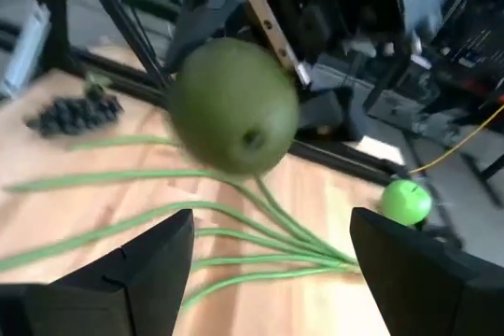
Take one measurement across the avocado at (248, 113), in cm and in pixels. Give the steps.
True span ≈ 6.0 cm
Edge pixels: (177, 77), (294, 136)
Span in the image = √((294 − 177)² + (136 − 77)²) = 131 px
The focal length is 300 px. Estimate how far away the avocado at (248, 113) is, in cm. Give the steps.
Distance = focal length × true span / span in the image = 300 × 6.0 / 131 = 13.7 cm
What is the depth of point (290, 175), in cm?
55.8
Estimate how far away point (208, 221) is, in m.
0.422
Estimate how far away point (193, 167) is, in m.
0.487
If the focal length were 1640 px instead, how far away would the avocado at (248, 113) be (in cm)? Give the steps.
Distance = focal length × true span / span in the image = 1640 × 6.0 / 131 = 75.1 cm
